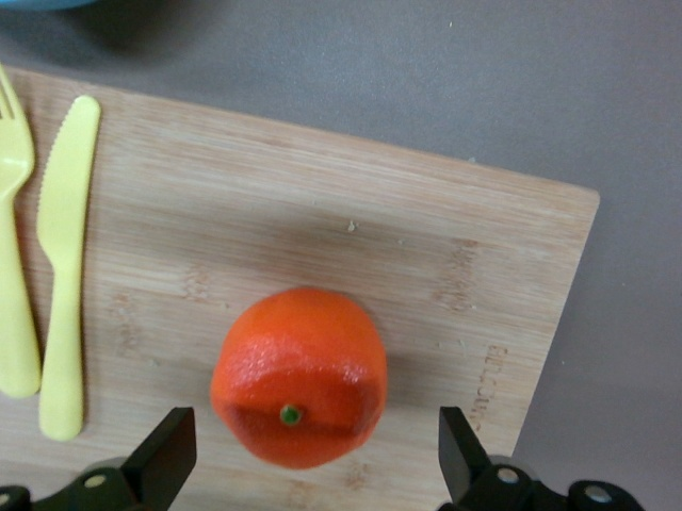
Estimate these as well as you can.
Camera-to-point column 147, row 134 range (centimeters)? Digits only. 18.5
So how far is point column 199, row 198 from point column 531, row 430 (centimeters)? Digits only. 21.9
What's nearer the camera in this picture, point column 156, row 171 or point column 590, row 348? point column 156, row 171
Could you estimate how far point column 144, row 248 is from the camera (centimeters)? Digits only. 19.7
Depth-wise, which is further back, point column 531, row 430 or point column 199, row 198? point column 531, row 430
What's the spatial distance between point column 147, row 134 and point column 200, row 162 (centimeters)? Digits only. 2.6
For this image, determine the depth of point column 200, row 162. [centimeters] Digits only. 18.8
